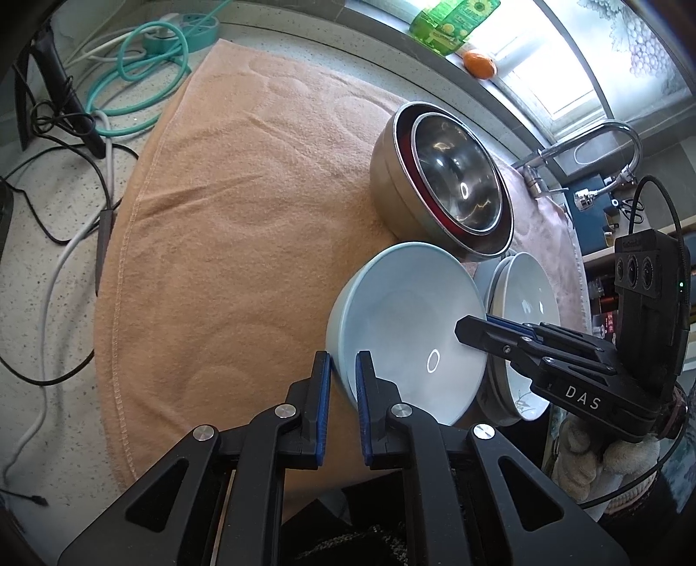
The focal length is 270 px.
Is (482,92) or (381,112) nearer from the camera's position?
(381,112)

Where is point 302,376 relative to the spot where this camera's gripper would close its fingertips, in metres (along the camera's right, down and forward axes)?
(-0.027, 0.023, 0.041)

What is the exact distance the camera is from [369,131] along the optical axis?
246 millimetres

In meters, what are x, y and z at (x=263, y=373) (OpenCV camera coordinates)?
(-0.051, 0.054, 0.161)

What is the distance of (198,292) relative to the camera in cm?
15.1

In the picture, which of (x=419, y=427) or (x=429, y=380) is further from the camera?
(x=429, y=380)

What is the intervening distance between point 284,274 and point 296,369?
0.065 meters

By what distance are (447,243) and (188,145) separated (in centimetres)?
20.4

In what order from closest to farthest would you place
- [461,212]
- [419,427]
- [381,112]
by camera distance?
[419,427] < [461,212] < [381,112]

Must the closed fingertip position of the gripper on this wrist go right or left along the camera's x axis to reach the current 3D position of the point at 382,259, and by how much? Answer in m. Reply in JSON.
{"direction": "right", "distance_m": 0.020}

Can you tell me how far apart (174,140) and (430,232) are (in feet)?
0.662

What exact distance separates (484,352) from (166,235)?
22.0 centimetres

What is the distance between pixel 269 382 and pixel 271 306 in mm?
50

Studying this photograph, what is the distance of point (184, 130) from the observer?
0.514 feet

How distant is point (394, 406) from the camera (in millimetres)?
79

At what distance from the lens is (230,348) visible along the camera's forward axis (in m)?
0.155

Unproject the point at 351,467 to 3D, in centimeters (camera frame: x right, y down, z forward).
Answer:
(0.6, 13.5, 17.1)

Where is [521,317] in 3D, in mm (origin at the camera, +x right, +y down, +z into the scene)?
(218, 34, 274)

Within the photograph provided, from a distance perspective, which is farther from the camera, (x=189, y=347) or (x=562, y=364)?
(x=189, y=347)

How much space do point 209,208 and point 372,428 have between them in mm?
168

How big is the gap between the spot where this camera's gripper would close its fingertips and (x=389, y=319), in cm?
4.2

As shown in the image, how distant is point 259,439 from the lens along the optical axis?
6.4 cm

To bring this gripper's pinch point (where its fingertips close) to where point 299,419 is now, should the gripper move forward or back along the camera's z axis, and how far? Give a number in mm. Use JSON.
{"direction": "back", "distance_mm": 54}

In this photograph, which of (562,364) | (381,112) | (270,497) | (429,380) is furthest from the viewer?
(381,112)

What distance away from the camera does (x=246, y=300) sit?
0.165 meters

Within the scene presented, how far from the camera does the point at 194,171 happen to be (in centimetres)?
15.9

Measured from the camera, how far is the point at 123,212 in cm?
13.0
